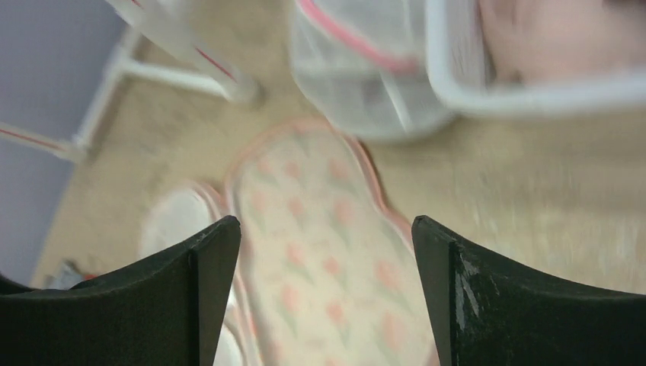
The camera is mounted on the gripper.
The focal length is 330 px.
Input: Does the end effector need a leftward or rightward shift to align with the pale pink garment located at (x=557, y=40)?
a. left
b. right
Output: b
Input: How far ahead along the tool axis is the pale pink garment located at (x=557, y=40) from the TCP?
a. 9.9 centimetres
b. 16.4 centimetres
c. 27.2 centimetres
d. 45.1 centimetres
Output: b
